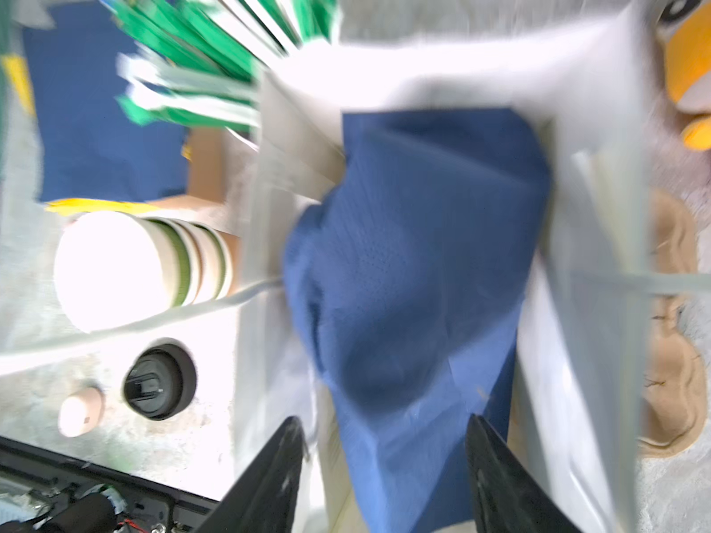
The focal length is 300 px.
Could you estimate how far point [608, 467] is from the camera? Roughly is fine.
~9 cm
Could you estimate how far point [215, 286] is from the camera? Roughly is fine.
~29 cm
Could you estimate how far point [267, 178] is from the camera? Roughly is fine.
~11 cm
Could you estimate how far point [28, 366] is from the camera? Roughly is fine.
~50 cm
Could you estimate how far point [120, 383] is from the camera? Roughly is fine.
~46 cm
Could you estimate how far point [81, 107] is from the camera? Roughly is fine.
~40 cm
